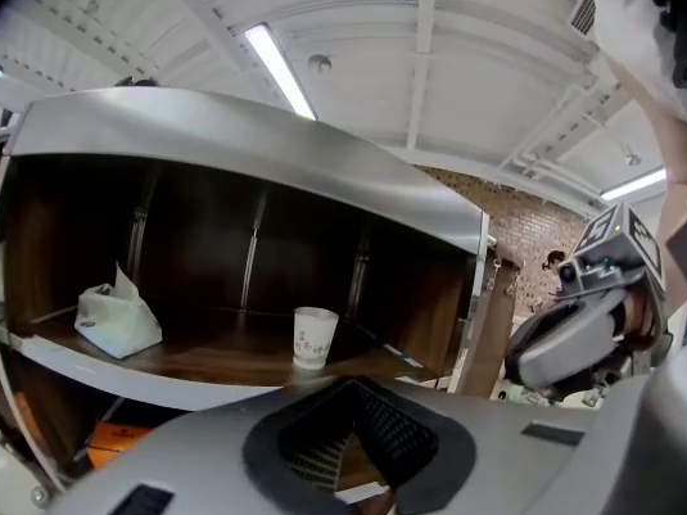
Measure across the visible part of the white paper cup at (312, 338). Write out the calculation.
Physical span ≈ 5.9 cm
Edge pixels: (293, 337), (331, 339)
Span in pixels = sqrt((331 - 293)^2 + (339 - 337)^2) = 38 px
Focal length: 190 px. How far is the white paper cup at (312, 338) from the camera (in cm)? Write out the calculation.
Distance from the camera = focal length * physical span / span in pixels = 190 * 5.9 / 38 = 29.5 cm
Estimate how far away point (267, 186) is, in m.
0.166
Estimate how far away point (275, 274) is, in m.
0.554
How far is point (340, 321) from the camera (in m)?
0.636
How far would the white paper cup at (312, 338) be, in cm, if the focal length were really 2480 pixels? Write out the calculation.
Distance from the camera = focal length * physical span / span in pixels = 2480 * 5.9 / 38 = 385.1 cm
